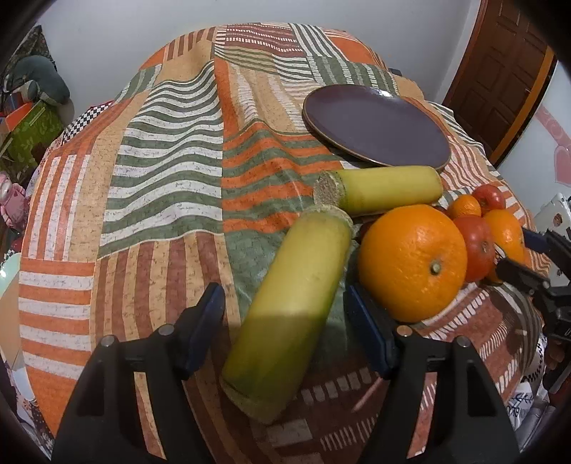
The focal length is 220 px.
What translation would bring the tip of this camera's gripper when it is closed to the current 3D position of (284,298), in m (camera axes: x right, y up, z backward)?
(-0.001, 0.005, 0.038)

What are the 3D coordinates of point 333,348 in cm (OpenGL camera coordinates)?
(2.4, -6.2, -10.1)

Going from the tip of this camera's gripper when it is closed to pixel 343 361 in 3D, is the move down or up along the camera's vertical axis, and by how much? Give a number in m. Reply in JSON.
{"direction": "down", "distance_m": 0.033}

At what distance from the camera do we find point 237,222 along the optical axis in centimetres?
15.0

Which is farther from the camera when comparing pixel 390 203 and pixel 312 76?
pixel 312 76

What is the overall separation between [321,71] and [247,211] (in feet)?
1.239

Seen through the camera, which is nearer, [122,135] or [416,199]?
[416,199]

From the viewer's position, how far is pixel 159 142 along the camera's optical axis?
19.4cm

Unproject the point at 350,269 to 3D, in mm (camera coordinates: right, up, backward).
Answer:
(38, -23, -127)

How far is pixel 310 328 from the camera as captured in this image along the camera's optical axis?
88 mm

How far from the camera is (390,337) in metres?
0.069

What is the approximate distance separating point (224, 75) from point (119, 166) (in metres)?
0.173

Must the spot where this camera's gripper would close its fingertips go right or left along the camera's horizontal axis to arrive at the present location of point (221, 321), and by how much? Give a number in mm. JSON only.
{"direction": "left", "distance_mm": 33}

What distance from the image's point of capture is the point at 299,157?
0.623 feet

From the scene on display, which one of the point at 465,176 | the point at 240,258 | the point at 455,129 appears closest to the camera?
the point at 240,258

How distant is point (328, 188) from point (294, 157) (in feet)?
0.194

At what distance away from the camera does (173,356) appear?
6.2cm

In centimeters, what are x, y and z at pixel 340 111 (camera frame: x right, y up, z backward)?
(6.7, 14.5, -23.6)

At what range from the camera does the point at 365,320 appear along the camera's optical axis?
83 mm

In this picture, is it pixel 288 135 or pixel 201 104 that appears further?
pixel 201 104

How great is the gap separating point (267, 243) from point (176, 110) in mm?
225

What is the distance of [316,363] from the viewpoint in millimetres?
97

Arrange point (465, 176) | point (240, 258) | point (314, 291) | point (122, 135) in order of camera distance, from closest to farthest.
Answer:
1. point (314, 291)
2. point (240, 258)
3. point (122, 135)
4. point (465, 176)

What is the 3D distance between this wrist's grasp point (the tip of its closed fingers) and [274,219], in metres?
0.048

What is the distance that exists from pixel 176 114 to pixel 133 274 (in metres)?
0.210

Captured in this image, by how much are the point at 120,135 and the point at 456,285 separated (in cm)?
31.1

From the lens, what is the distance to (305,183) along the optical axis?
17.1 centimetres
